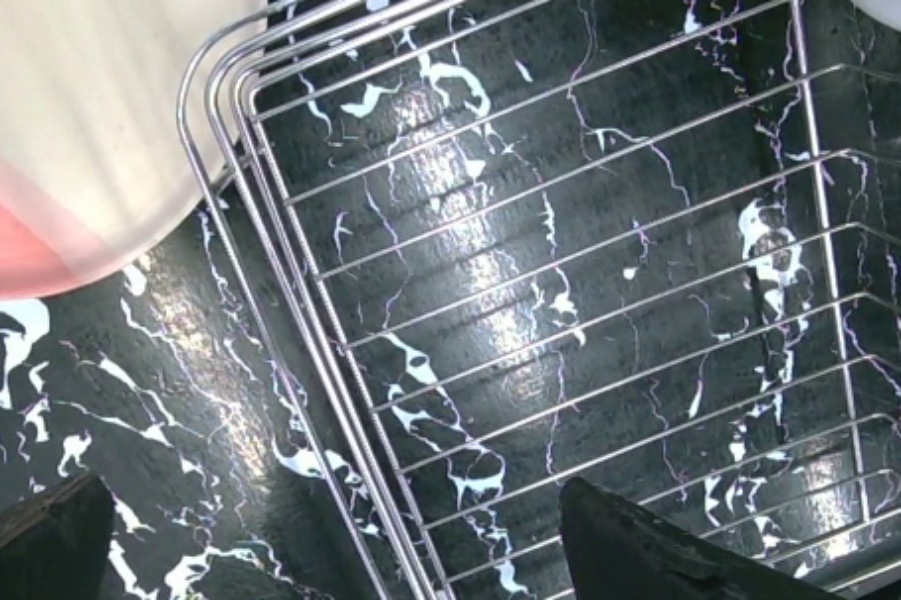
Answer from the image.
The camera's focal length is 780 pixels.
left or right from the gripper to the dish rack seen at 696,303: right
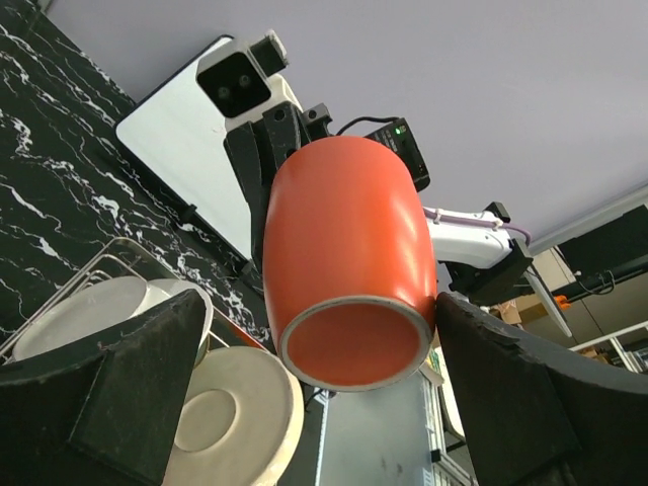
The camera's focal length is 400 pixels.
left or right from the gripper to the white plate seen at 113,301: left
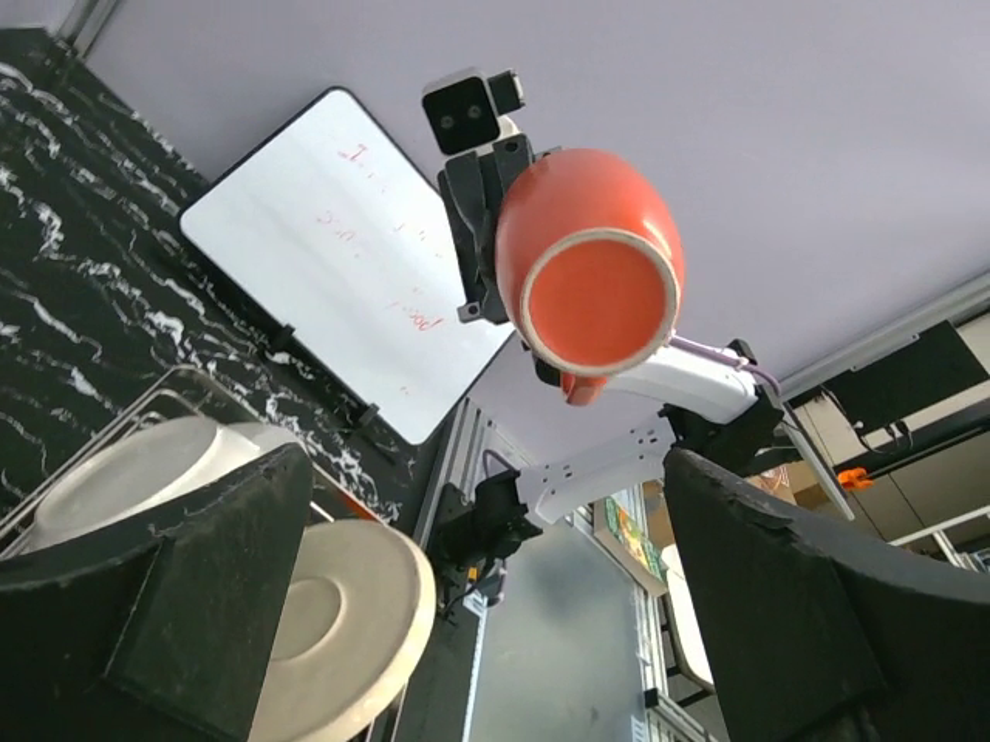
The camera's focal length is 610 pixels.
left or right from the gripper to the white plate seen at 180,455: left
